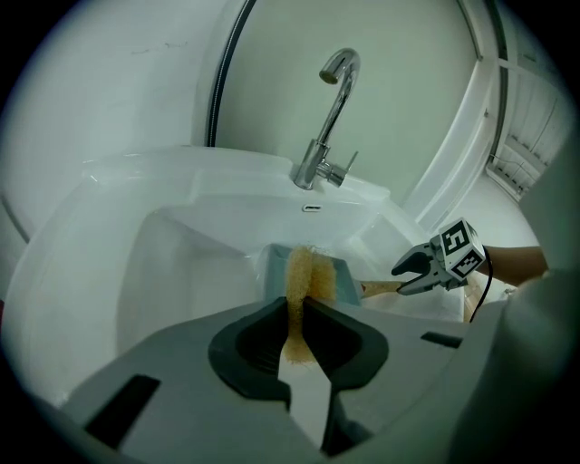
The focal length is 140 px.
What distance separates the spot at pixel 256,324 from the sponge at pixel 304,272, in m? 0.054 m
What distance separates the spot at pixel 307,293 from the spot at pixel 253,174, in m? 0.270 m
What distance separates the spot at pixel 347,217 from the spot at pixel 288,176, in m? 0.203 m
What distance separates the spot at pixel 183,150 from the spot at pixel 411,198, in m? 1.623 m
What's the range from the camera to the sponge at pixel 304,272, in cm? 10.4 cm
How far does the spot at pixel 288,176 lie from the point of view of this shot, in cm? 32.0 cm
